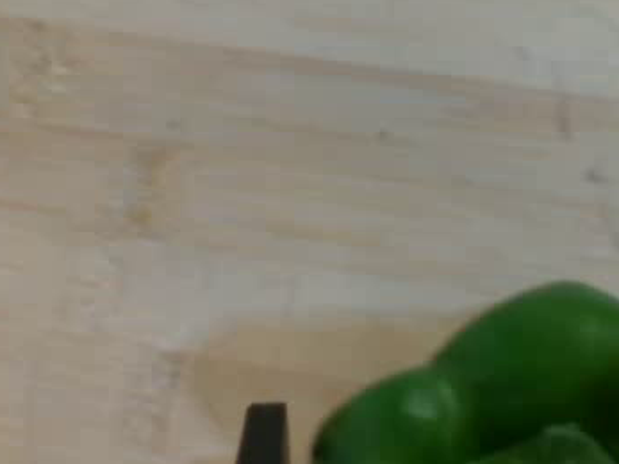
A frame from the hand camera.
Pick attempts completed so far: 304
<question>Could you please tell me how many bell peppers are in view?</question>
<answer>There is one bell pepper in view.</answer>
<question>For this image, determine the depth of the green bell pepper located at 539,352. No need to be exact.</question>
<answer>164 millimetres</answer>
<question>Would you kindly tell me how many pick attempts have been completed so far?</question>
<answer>304 pick attempts</answer>
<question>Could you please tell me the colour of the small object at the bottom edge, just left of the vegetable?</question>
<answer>It is black or very dark.</answer>
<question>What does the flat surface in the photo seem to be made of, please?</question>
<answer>Light-coloured wood</answer>
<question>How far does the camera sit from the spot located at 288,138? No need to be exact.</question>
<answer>246 millimetres</answer>
